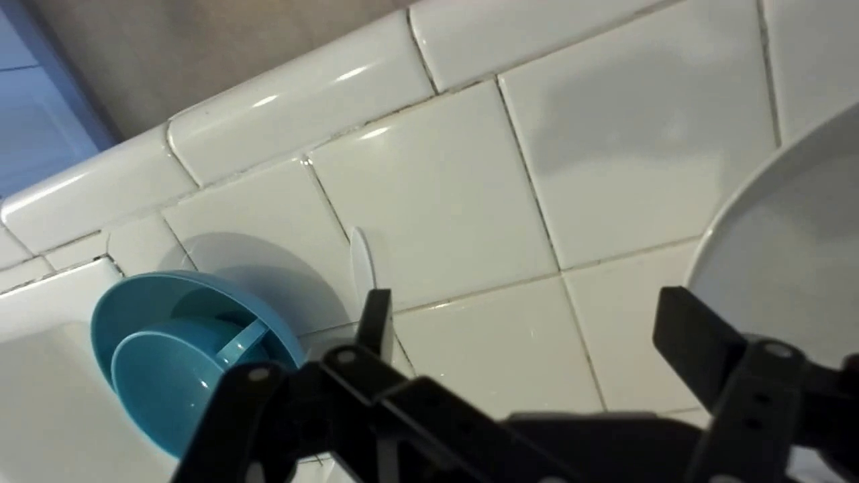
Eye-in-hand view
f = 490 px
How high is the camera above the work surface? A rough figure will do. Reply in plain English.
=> The camera is 244 mm above the work surface.
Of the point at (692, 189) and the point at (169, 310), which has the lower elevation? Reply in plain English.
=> The one that's lower is the point at (692, 189).
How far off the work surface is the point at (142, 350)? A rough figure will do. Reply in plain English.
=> The point at (142, 350) is 34 mm above the work surface.
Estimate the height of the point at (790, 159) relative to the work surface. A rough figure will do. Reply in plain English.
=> The point at (790, 159) is 26 mm above the work surface.
